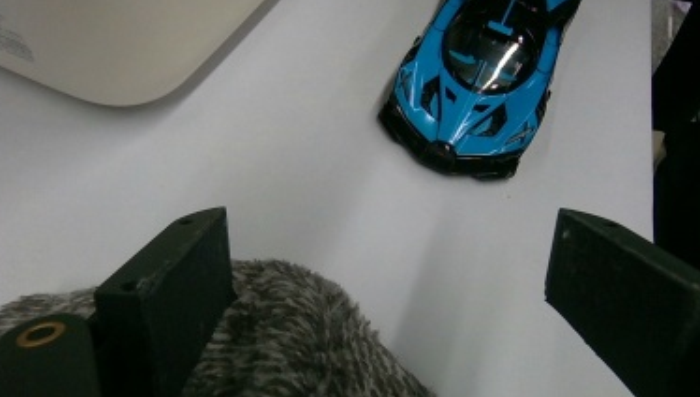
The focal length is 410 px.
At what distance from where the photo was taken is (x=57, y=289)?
0.467 ft

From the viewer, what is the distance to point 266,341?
94mm

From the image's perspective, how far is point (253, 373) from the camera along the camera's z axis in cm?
8.7

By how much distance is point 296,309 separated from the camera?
10.2 cm

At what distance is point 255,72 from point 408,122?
0.271 feet

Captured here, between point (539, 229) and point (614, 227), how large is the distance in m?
0.098

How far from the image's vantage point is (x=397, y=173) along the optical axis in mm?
181

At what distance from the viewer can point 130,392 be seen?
6.4cm

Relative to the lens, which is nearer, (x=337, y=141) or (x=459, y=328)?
(x=459, y=328)

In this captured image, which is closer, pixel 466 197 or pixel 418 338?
pixel 418 338

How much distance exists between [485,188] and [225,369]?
0.439 feet

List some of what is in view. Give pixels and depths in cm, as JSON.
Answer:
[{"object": "blue toy car", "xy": [481, 73], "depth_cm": 18.2}, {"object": "grey fuzzy cloth", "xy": [302, 362], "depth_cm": 9.0}]

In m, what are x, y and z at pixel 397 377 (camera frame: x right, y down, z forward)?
(0.014, 0.051, 0.115)

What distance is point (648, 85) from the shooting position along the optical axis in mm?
228

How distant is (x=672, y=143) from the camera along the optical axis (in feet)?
1.120

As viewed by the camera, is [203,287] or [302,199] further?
[302,199]

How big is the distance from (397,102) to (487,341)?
10.5 cm

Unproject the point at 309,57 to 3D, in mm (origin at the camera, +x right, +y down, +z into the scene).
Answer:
(-21, -73, 211)
